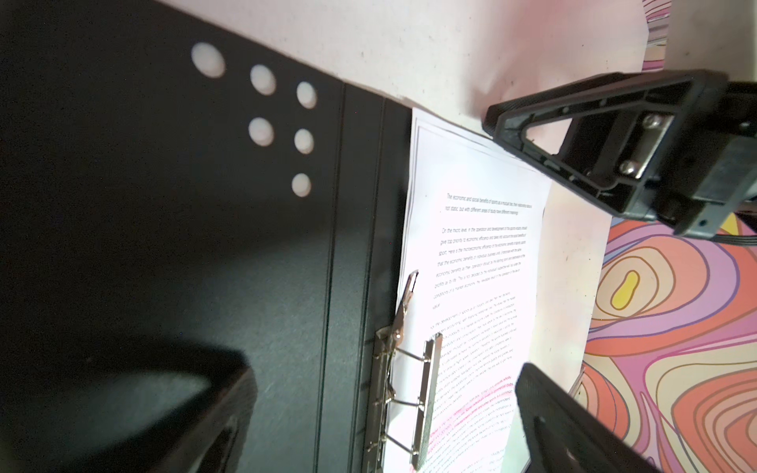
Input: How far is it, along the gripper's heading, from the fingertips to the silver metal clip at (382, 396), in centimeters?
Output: Looks like 2.8 cm.
